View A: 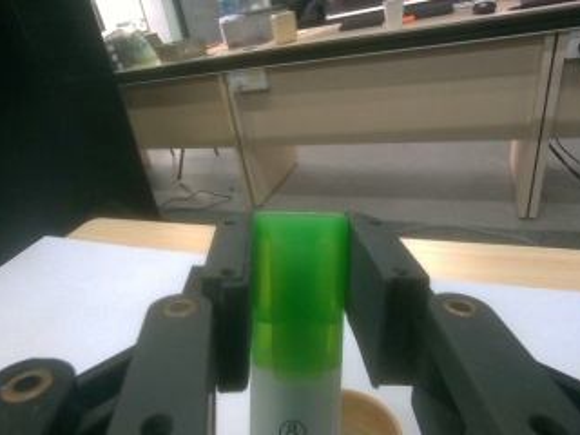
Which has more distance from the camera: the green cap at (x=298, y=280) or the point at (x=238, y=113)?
the point at (x=238, y=113)
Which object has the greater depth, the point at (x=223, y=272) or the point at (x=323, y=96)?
the point at (x=323, y=96)
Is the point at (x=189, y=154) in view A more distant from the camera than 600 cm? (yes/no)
no
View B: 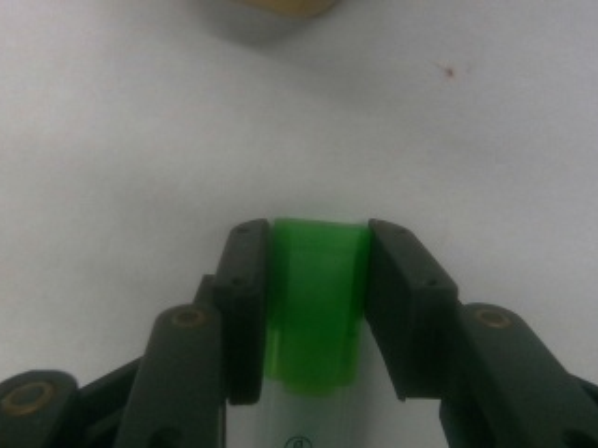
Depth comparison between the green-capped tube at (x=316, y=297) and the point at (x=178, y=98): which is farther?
the point at (x=178, y=98)
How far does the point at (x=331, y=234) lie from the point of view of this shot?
9 cm
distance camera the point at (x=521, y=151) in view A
166 cm
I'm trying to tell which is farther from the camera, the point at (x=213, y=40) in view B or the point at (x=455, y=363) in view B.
the point at (x=213, y=40) in view B
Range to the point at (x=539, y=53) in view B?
11 cm
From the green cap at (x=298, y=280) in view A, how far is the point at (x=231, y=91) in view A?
172 cm
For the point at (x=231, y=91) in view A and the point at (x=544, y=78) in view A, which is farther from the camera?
the point at (x=231, y=91) in view A
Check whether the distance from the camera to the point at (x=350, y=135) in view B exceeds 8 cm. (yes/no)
yes
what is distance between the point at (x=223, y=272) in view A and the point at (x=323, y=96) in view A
162 cm
